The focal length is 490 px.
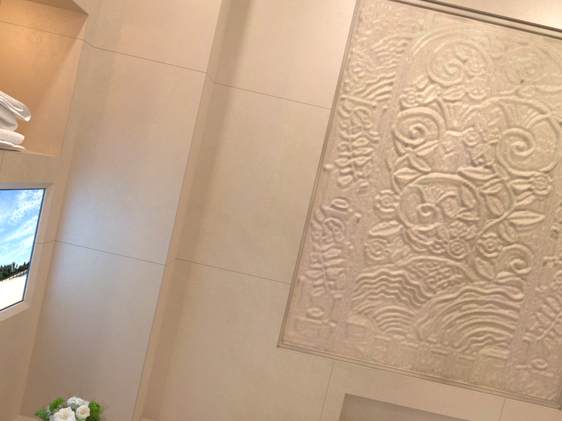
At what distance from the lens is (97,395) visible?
5.32 ft

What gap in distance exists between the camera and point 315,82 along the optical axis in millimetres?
1712

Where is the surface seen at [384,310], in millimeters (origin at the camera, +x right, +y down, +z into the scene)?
(378, 366, 1780)

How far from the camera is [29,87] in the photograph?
1.49 meters

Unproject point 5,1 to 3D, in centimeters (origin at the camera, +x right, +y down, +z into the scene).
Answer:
(-84, -64, 148)

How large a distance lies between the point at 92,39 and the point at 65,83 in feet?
0.56

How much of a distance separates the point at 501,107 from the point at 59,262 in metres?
1.62

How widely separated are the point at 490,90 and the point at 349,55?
52cm

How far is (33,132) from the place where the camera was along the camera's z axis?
1.50 meters

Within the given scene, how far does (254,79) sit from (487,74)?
83 cm

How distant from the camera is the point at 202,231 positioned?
1.74 meters

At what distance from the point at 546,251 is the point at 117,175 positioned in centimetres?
153

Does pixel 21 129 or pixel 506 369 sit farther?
pixel 506 369

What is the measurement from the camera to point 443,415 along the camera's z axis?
1.82 meters

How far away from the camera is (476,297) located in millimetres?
1779

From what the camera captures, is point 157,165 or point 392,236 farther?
point 392,236

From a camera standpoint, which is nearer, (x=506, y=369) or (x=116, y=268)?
(x=116, y=268)

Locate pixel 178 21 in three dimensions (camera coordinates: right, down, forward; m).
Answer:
(-0.33, -0.61, 1.55)

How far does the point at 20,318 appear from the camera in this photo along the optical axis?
4.85 ft

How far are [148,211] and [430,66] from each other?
1106 mm

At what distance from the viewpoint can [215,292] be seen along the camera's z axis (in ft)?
5.75
